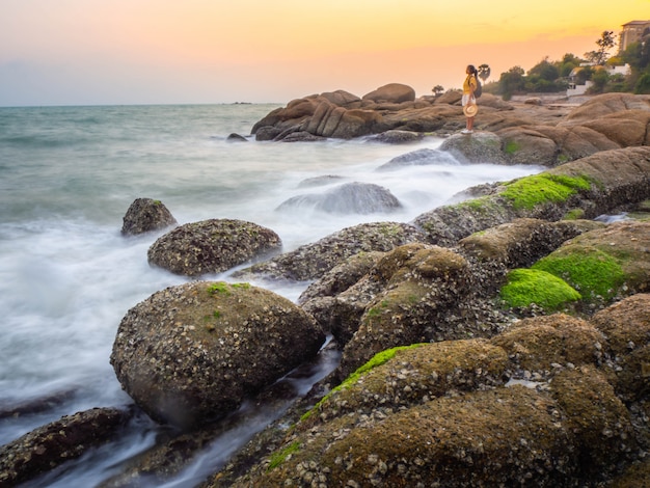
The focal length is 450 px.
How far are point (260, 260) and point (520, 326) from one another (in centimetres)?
597

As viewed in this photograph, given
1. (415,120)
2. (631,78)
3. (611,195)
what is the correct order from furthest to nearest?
(631,78), (415,120), (611,195)

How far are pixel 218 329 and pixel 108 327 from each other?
3157 millimetres

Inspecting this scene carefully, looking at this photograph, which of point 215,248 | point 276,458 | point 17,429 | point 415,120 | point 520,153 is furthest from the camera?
point 415,120

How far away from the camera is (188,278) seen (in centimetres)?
797

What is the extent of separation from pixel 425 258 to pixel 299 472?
2646 mm

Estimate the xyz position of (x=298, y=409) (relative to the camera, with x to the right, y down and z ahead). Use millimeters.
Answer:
(-248, 1554, 4270)

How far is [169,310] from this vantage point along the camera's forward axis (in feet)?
16.4

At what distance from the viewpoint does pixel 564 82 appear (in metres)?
67.0

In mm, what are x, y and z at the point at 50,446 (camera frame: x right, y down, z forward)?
(-2535, 1874, 4199)

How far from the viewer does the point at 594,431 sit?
8.47ft

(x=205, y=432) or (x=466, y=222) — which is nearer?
(x=205, y=432)

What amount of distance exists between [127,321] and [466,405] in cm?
407

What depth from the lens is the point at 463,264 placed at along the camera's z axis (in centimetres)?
459

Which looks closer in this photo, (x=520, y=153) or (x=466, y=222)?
(x=466, y=222)

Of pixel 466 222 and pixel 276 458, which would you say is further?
pixel 466 222

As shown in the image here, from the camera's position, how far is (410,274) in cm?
458

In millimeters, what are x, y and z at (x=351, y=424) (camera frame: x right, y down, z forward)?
(161, 1096, 2768)

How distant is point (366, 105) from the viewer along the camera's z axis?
4338cm

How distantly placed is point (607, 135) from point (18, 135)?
139 ft

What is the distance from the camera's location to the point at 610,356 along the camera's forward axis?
3.03 m

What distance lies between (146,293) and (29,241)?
5.55 m

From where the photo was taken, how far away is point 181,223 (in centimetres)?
1267
